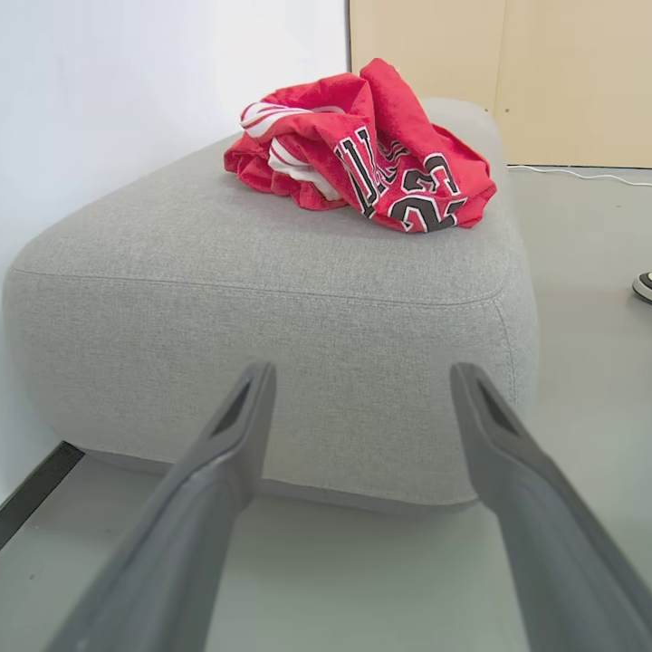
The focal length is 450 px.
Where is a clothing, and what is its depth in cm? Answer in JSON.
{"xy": [373, 154], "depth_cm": 38.3}
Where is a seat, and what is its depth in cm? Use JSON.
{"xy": [264, 300], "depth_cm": 36.4}
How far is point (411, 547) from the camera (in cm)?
50.1
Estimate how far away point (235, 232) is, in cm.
40.3
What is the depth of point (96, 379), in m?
0.42
